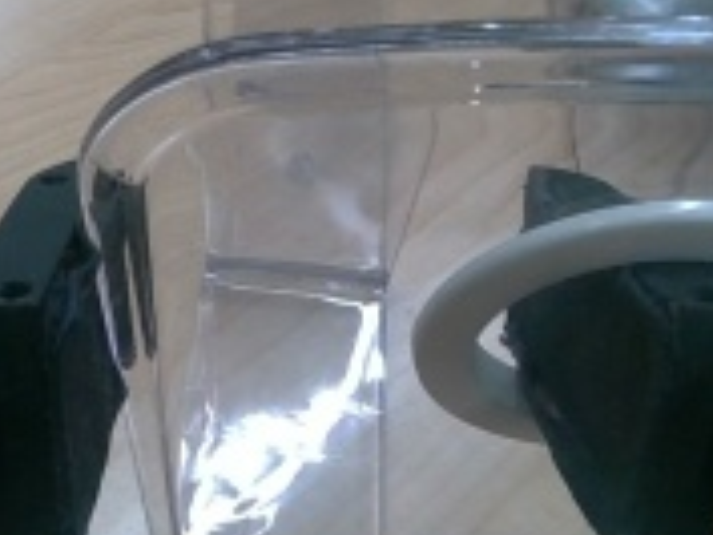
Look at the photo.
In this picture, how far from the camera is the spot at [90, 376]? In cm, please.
8.9 centimeters
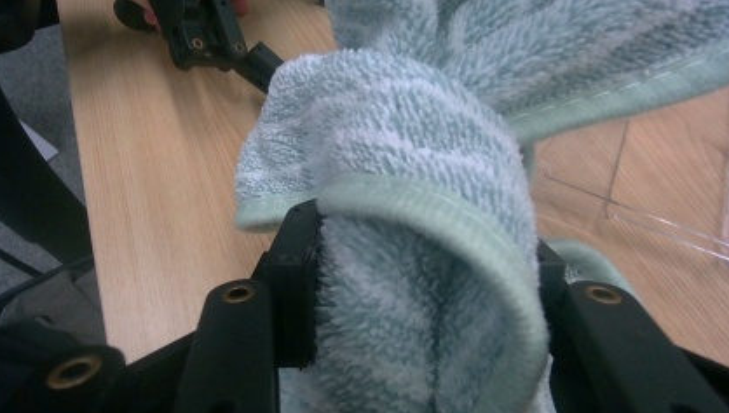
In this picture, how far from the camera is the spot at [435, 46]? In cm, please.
8.5 centimeters
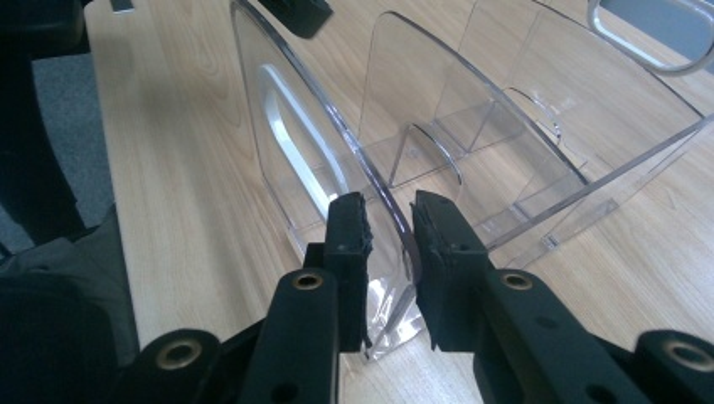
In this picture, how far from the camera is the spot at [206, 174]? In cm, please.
27.5 centimeters
